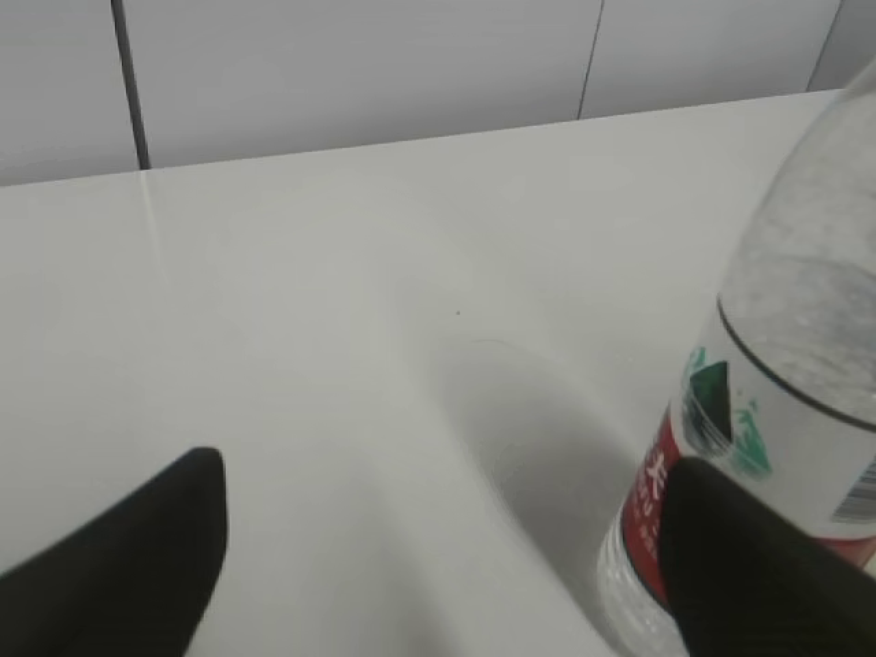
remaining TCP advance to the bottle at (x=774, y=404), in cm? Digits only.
2.7
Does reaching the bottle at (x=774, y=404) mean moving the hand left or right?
right
